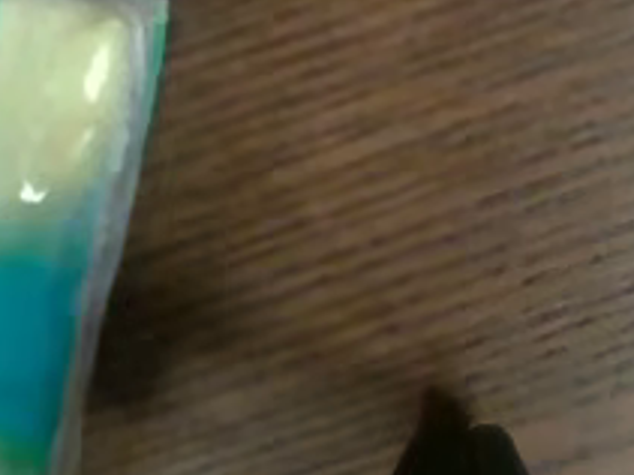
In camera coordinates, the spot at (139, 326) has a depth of 9.6 centimeters.
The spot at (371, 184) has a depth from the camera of 9.2 centimeters.
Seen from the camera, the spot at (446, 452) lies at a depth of 8.8 centimeters.
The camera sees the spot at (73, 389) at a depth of 8.5 centimeters.
